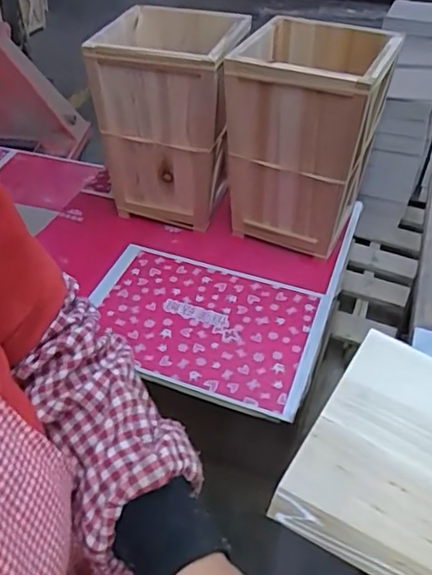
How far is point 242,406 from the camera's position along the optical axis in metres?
0.862

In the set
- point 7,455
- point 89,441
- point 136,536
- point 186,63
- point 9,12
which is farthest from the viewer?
point 9,12

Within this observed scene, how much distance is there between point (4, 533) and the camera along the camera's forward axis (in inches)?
9.02

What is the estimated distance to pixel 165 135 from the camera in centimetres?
100.8

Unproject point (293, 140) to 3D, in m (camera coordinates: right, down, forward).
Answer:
(0.134, -0.256, 0.951)

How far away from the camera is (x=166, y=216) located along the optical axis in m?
1.156

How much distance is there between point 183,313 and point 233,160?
30.2cm

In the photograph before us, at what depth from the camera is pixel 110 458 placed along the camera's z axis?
32.9 centimetres

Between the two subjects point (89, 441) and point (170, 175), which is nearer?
point (89, 441)

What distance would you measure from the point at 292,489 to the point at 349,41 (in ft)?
2.806

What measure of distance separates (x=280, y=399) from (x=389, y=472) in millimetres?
401

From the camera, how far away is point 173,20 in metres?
1.074

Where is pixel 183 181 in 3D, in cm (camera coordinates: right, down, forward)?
(-6.6, -21.1, 108.7)

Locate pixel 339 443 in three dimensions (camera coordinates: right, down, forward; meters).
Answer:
(0.105, 0.133, 0.486)

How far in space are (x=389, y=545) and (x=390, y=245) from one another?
4.541 feet

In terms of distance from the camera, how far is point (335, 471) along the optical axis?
0.467 m

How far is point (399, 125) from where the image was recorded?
1.483 m

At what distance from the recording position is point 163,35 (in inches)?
43.57

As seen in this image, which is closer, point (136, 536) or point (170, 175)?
point (136, 536)

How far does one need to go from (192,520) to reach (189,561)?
0.066 feet

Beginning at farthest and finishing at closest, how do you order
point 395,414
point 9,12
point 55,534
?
point 9,12 > point 395,414 > point 55,534

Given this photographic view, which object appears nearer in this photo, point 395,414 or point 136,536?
point 136,536

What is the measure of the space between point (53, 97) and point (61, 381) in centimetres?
202.8
